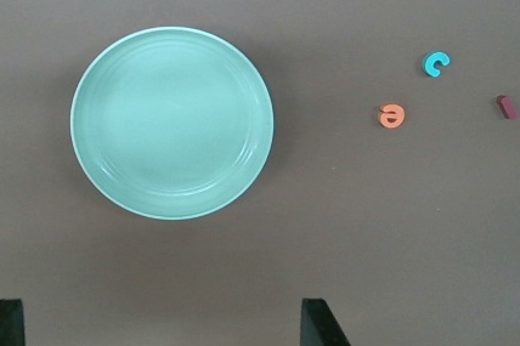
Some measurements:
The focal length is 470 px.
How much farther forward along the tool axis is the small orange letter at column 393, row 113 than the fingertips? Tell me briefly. Approx. 0.326 m.
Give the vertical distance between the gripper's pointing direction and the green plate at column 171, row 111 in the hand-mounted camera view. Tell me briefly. Target offset 0.055 m up.
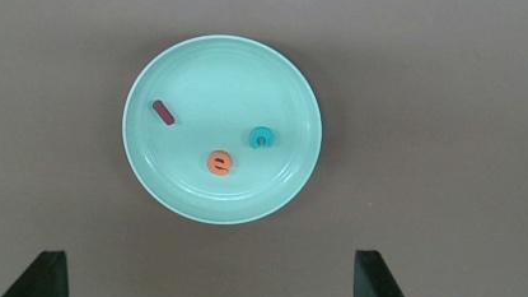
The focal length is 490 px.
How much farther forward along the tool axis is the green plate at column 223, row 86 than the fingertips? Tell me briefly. Approx. 0.340 m.
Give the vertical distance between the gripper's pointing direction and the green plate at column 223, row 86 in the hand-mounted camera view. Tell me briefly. Target offset 0.022 m up.
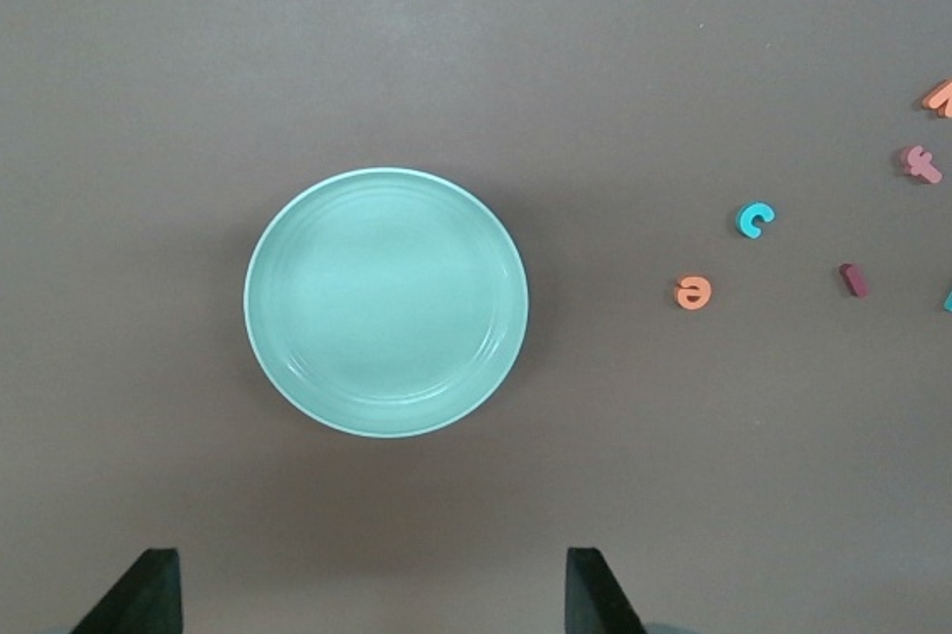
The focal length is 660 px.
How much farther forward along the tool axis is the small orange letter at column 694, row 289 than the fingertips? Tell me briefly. Approx. 0.324 m.
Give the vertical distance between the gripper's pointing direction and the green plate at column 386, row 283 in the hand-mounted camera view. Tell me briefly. Target offset 0.058 m up.
